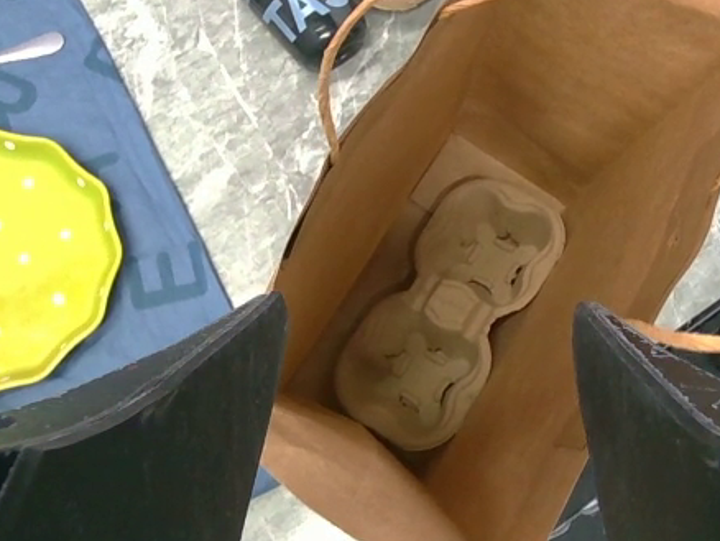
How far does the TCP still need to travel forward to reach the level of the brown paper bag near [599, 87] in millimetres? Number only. 238
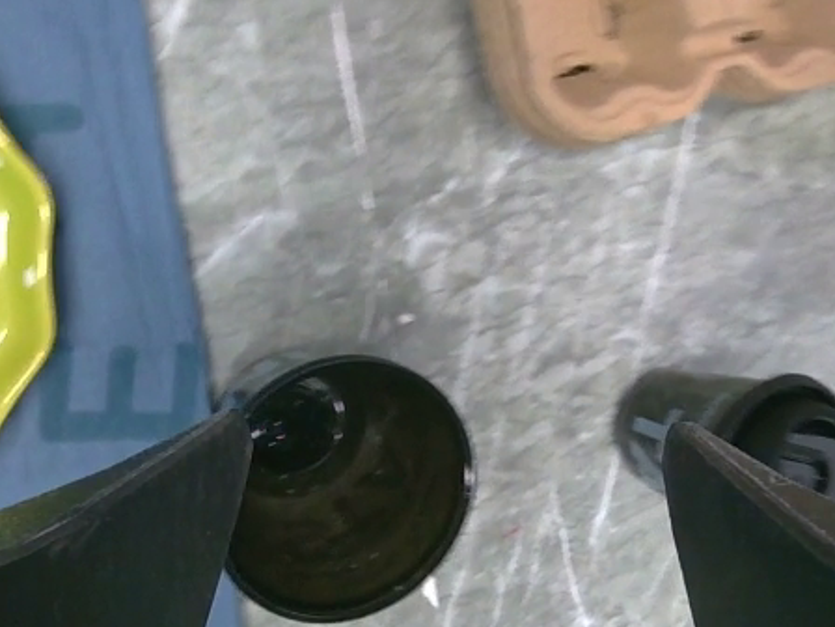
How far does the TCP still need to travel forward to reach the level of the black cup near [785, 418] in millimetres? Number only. 98
